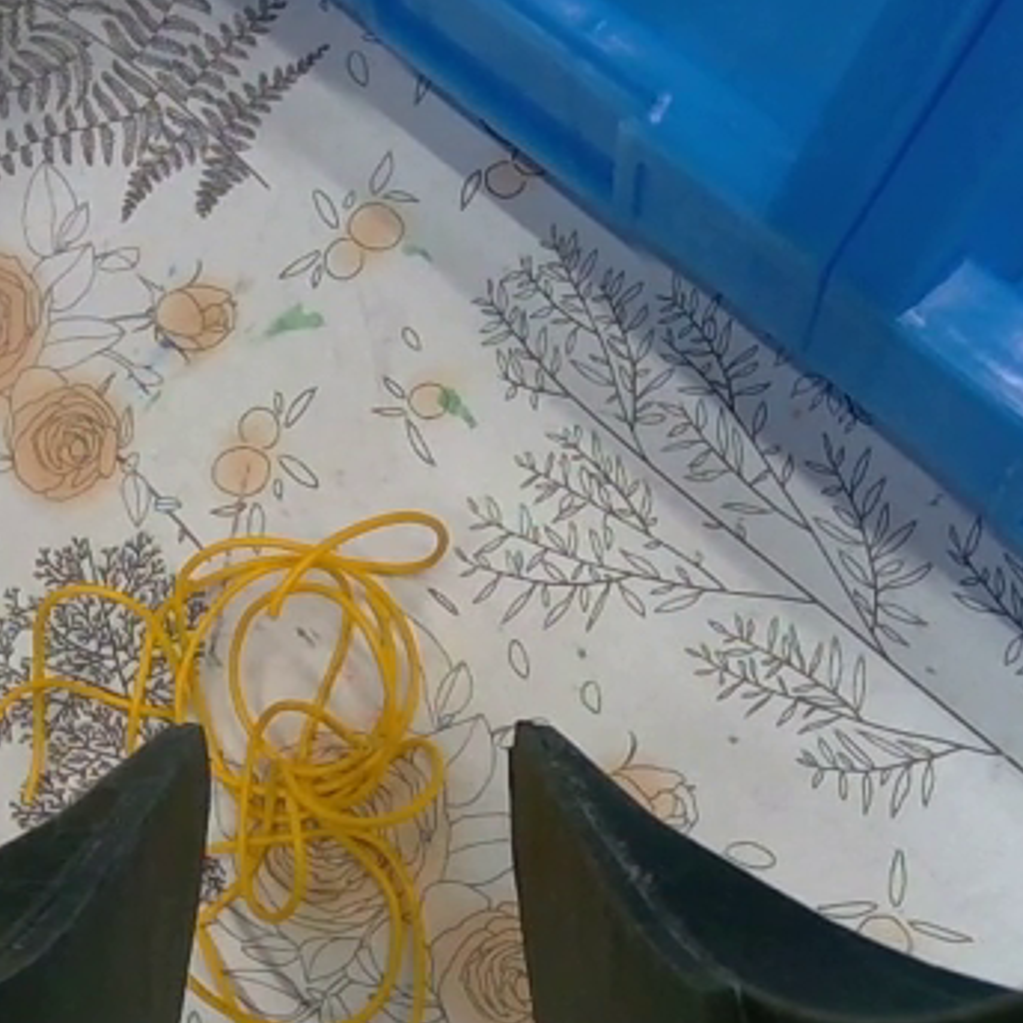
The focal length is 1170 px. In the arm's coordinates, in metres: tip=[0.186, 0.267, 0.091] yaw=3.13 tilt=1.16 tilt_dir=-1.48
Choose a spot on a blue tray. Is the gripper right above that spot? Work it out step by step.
Blue tray: at (950, 129)
Going straight down, the gripper lands at: (454, 814)
Error right in the picture ≈ 0.079 m
Error up in the picture ≈ 0.079 m
Picture right, in the arm's axes = (cos(yaw), sin(yaw)) = (cos(3.13), sin(3.13)) = (-1.000, 0.012)
Picture up, in the arm's axes = (-sin(yaw), cos(yaw)) = (-0.012, -1.000)
Move = error right × picture right + error up × picture up = 0.079 × (-1.000, 0.012) + 0.079 × (-0.012, -1.000) = (-0.080, -0.078) m
New position = tip + move = (0.186, 0.267) + (-0.080, -0.078) = (0.106, 0.189) m
Distance to move = √((-0.080)² + (-0.078)²) = 0.112 m
Lined up (within 0.02 m)? 0.112 ≥ 0.02, so no
